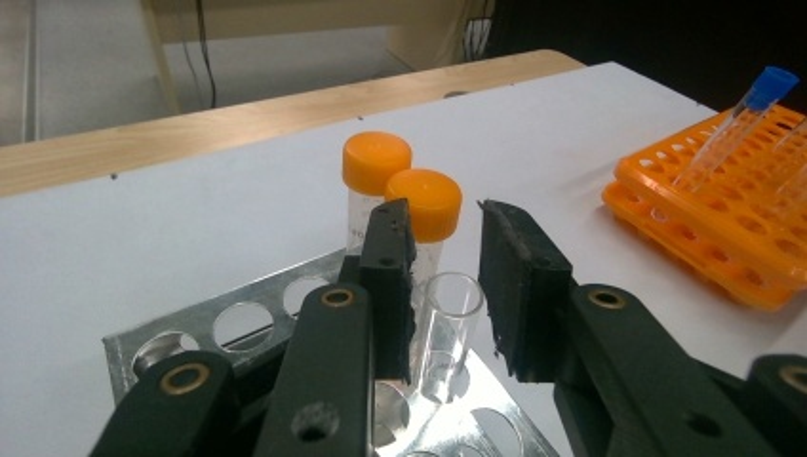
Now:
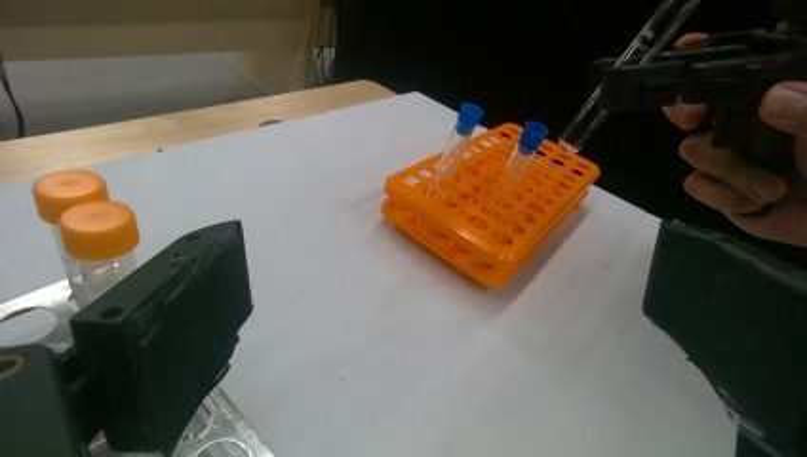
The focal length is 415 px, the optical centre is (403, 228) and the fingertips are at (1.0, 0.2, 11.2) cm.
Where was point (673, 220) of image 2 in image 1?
out of view
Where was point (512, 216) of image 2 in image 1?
[791, 220]
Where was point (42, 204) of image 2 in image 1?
[353, 169]
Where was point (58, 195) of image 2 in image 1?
[372, 160]
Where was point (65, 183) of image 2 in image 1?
[374, 147]
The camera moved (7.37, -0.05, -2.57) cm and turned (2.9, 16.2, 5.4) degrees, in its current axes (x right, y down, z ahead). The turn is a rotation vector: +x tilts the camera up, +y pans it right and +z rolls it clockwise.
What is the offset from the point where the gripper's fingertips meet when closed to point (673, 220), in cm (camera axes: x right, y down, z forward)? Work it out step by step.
Same point in image 1: out of view, so can't triangulate
Estimated depth ≈ 8.8 cm
Right of the camera = (x - centre x) * depth / focal length = (673 - 403) * 8.8 / 415 = 5.7 cm
Down from the camera = (y - centre y) * depth / focal length = (220 - 228) * 8.8 / 415 = -0.2 cm
Offset = (right, down, depth) - fingertips = (5.7, -0.2, 8.8) - (1.0, 0.2, 11.2) = (4.7, -0.4, -2.4) cm
Between the fingers? maybe
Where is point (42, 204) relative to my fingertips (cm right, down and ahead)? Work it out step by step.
Same point in image 1: (353, 169)
Lens distortion: small
Corrected for the turn = (353, 169) rotated by (-2.9, -16.2, -5.4) degrees = (222, 198)
Disparity in x = 222 - 42 = 180 px
Pixels from centre = 222 - 403 = -181 px
Depth = (focal length * move right - pixels from centre * move ahead) / disparity = (415 * 7.37 - (-181) * (-2.57)) / 180 = (3058.55 - 465.17) / 180 = 2593.38 / 180 = 14.4 cm
Right of the camera ≈ -12.7 cm
Down from the camera ≈ -0.8 cm
Offset = (right, down, depth) - fingertips = (-12.7, -0.8, 14.4) - (1.0, 0.2, 11.2) = (-13.7, -1.0, 3.2) cm
Between the fingers? no
